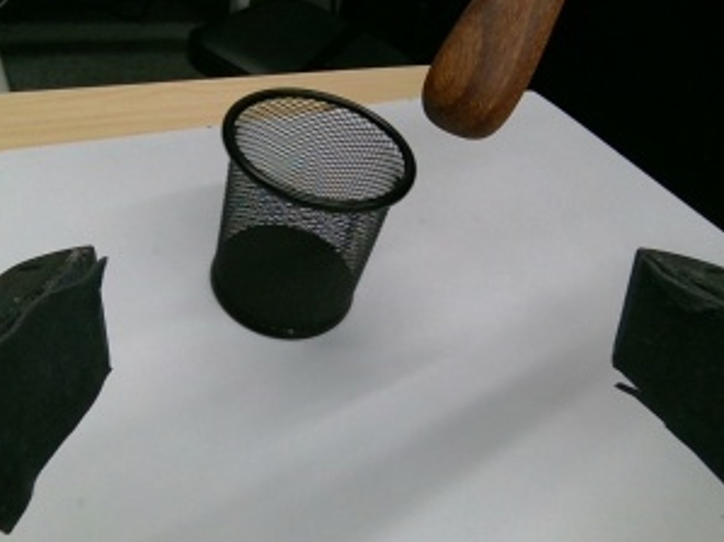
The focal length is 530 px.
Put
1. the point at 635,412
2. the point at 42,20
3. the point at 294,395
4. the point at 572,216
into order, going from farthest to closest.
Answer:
the point at 42,20 > the point at 572,216 > the point at 635,412 > the point at 294,395

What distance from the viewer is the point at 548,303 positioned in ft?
1.189

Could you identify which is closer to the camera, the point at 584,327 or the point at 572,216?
the point at 584,327

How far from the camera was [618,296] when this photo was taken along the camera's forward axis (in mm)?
391

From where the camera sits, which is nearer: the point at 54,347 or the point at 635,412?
the point at 54,347

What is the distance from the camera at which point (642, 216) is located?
482 mm

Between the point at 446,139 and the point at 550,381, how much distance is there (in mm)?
244

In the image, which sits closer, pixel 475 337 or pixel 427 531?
pixel 427 531

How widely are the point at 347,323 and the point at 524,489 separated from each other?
0.402 feet

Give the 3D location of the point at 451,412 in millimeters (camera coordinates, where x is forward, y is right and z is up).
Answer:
(280, 46, -74)

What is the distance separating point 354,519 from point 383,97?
420mm

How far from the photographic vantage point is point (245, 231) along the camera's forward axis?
0.238 metres

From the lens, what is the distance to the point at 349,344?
0.290 metres

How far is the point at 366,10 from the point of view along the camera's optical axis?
77.4 centimetres

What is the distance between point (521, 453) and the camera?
0.905ft

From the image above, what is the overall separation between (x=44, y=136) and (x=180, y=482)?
0.917 feet

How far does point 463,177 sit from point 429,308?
0.156 metres

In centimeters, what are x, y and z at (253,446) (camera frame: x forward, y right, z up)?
(23.5, -4.9, -7.9)

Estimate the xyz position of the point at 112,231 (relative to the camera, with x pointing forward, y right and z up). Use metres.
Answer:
(0.294, -0.144, 0.023)

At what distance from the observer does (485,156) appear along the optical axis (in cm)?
47.4

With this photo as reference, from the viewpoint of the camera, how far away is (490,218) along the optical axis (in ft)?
1.342

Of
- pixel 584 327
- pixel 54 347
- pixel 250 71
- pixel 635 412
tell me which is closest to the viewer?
pixel 54 347

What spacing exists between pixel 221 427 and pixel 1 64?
158.6 cm
